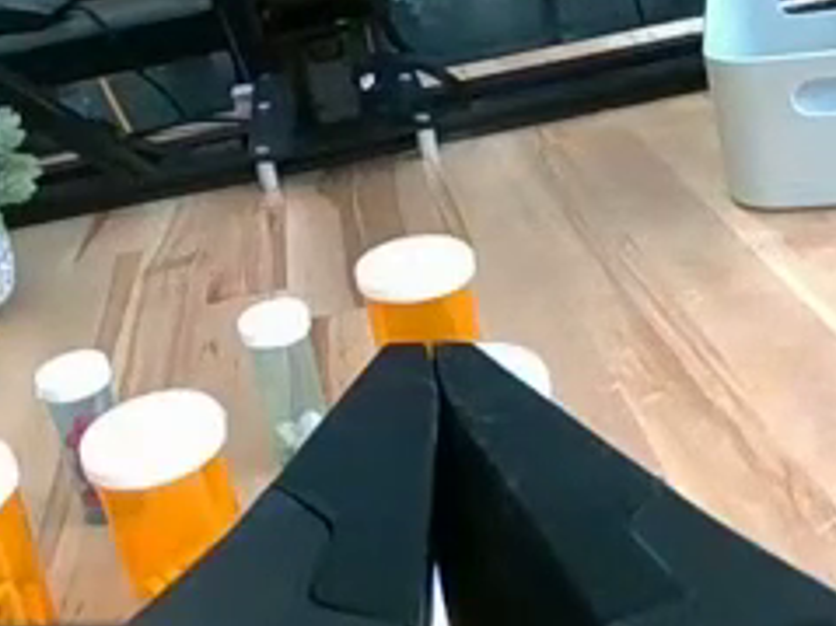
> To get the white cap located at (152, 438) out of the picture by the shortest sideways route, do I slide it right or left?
left
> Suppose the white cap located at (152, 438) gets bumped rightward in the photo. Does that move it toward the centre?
yes
